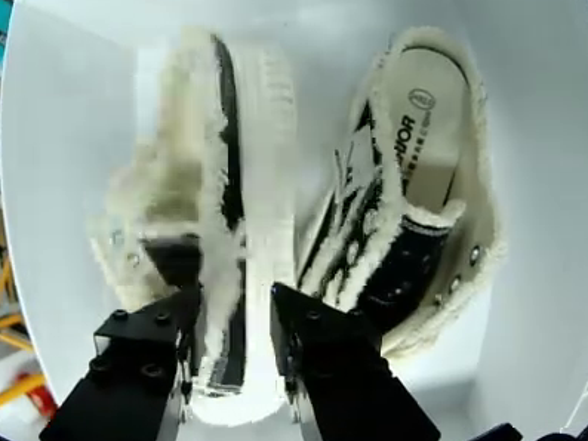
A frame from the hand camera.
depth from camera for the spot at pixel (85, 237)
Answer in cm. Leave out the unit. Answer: 18.3
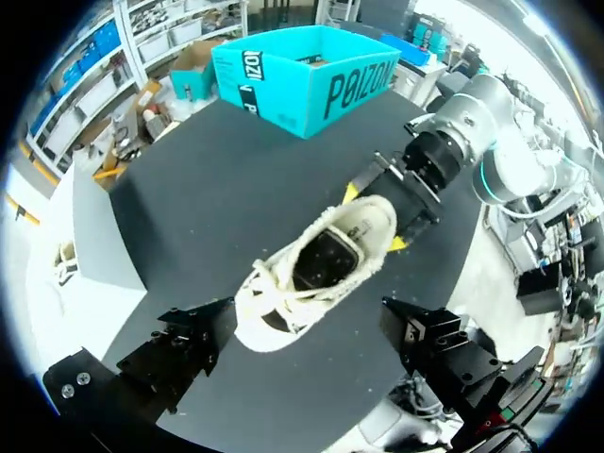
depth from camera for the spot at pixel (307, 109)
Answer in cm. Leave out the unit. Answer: 28.1
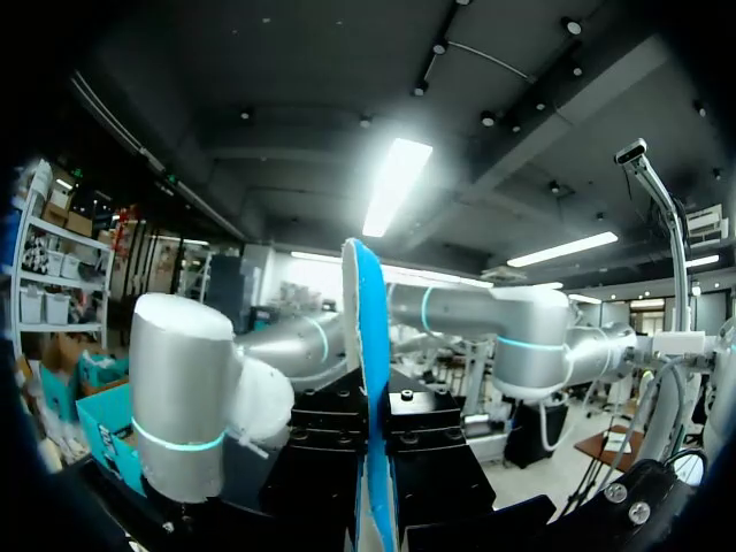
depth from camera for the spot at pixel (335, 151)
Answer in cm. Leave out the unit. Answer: 255.6
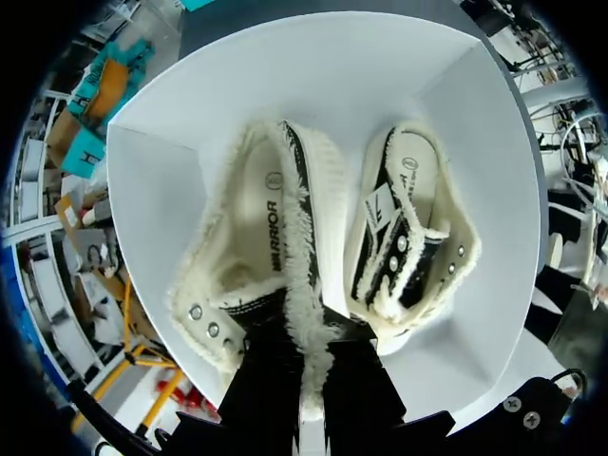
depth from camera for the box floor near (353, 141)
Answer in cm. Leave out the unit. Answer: 20.1
